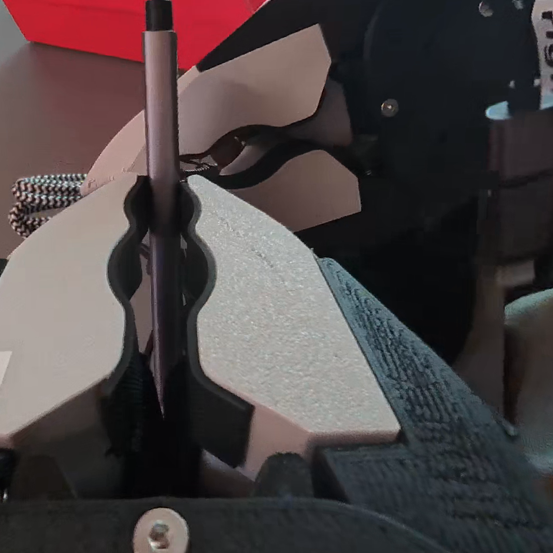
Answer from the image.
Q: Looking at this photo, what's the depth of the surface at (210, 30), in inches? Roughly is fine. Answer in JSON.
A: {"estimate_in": 12}
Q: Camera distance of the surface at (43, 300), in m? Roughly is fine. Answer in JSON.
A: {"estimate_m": 0.08}
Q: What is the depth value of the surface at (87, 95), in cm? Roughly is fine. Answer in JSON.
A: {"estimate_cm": 36}
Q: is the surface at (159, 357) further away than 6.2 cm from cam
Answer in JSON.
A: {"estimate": true}
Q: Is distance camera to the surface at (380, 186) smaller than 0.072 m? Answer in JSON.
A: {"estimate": false}
